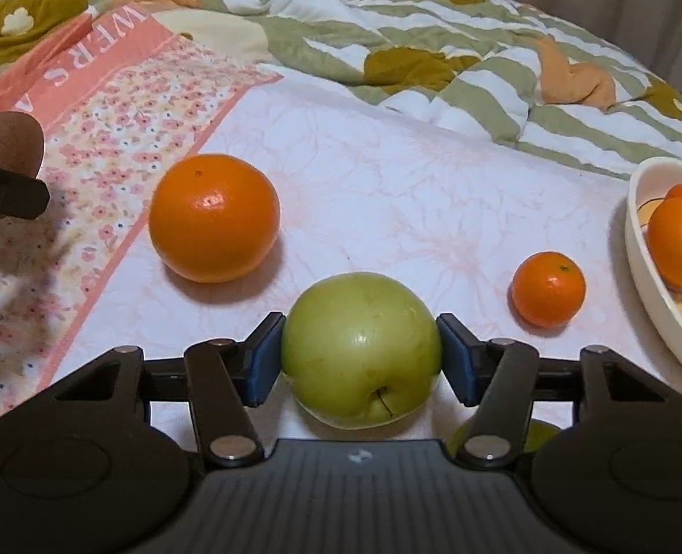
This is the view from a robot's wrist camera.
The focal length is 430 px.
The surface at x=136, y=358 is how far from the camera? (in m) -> Roughly 0.09 metres.
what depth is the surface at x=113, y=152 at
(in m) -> Roughly 0.23 metres.
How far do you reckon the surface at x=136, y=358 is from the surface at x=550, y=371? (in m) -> Roughly 0.09 metres.
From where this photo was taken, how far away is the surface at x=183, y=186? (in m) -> Roughly 0.17 metres.
